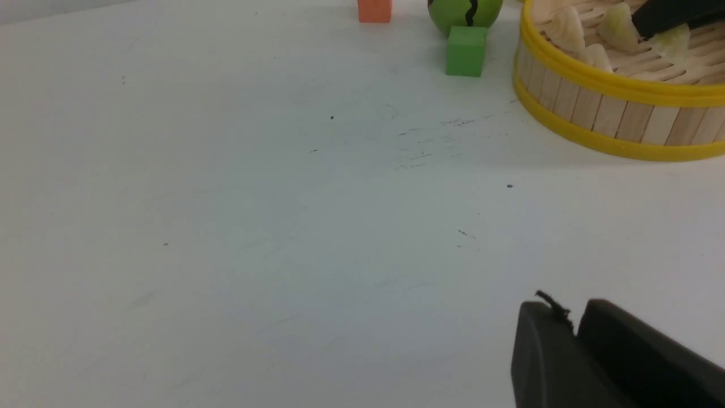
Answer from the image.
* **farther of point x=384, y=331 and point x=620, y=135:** point x=620, y=135
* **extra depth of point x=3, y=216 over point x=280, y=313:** 8.2 cm
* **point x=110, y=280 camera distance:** 37.3 cm
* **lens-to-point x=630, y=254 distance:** 35.5 cm
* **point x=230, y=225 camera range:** 40.0 cm
